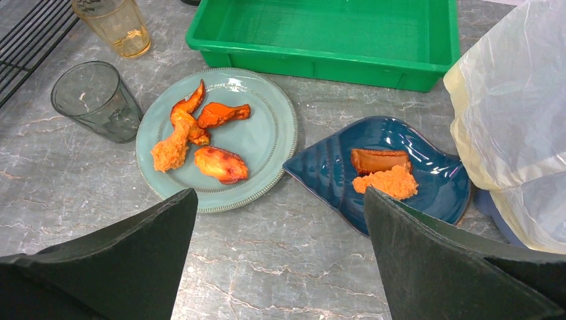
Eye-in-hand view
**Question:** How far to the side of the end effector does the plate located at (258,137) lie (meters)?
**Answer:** Left: 0.029 m.

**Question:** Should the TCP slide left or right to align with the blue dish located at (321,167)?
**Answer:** Right.

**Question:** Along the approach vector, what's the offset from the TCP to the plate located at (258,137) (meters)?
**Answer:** About 0.193 m.

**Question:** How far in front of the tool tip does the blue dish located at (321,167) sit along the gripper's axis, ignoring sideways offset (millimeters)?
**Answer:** About 141 mm.

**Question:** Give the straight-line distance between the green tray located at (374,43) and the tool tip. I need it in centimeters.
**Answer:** About 40.5 cm.

